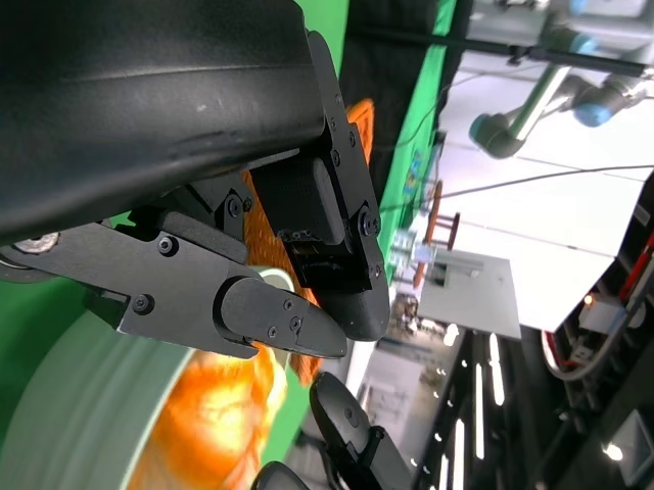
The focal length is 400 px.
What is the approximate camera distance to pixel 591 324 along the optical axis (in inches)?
176.89

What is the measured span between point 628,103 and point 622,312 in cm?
366.5

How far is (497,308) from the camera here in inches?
57.28

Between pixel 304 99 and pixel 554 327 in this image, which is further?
pixel 554 327

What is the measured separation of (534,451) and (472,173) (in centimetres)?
450.0

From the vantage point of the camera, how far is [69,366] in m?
0.16

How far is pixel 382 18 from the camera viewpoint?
81.0cm

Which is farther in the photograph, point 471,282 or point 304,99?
point 471,282

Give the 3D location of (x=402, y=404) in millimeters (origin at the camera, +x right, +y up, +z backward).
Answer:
(1105, -2586, -6458)

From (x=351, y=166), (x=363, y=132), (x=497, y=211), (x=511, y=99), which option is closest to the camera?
(x=351, y=166)

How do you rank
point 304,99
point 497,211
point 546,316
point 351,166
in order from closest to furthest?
point 304,99, point 351,166, point 497,211, point 546,316

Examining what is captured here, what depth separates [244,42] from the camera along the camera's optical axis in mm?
71

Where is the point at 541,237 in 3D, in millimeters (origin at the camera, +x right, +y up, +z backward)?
(1122, 46, -2147)

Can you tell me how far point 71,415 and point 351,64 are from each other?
2.817ft

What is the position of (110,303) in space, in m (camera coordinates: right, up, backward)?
(-0.046, -0.012, -0.081)

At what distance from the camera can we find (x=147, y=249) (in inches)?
3.22

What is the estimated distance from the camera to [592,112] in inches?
59.32

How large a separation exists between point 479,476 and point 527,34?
20.795ft

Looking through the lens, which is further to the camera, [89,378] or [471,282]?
[471,282]

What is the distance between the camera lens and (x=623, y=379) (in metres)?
4.15

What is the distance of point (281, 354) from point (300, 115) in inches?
10.95

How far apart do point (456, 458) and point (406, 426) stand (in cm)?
87.0

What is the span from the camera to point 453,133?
6.879 feet
